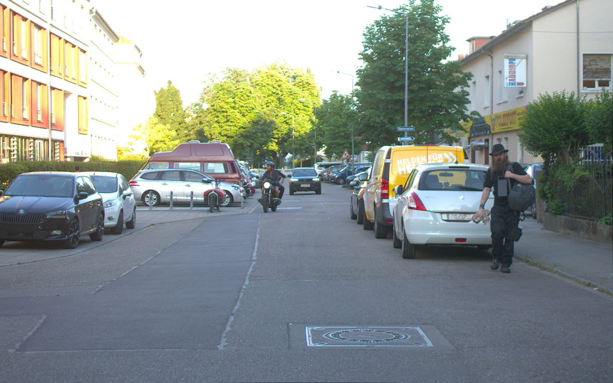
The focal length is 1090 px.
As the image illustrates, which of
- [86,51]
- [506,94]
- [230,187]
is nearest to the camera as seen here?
[230,187]

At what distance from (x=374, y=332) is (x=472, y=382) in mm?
2106

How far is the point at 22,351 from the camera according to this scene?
8.44m

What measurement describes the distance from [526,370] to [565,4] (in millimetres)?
45735

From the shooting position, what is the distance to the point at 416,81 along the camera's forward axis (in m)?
51.1

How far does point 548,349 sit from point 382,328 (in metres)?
1.60

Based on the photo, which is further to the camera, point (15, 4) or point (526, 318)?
point (15, 4)

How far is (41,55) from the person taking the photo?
6552 centimetres

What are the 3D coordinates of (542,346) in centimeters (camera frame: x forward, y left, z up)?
(880, -192, -127)

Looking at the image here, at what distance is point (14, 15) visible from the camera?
6003cm

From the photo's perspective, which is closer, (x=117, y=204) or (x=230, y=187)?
(x=117, y=204)

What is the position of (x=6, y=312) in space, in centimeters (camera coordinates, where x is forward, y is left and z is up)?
(1085, 295, -123)

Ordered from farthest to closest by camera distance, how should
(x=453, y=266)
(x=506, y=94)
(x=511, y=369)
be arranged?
1. (x=506, y=94)
2. (x=453, y=266)
3. (x=511, y=369)

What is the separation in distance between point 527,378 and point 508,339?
5.05 ft

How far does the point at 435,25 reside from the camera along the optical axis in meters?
52.7

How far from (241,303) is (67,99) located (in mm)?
63671

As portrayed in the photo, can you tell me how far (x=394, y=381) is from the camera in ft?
24.4

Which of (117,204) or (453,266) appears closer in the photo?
(453,266)

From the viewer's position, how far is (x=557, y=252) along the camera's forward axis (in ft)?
57.5

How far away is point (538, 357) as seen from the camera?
8228 millimetres

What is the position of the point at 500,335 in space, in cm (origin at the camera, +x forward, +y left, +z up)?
(935, -168, -125)

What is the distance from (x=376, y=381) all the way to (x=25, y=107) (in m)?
57.1

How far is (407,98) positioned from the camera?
51.8m
